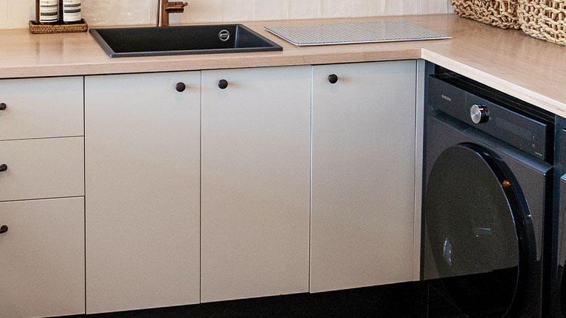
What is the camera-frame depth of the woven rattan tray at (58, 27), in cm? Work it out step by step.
Opposite edges: (29, 27), (88, 26)
True size across the line of sight ≈ 18.5 cm
Size in the image = √((88 − 29)² + (27 − 26)²) = 59 px
Focal length ≈ 980 px
Distance from the camera = focal length × true size ÷ size in the image = 980 × 18.5 ÷ 59 = 307.3 cm
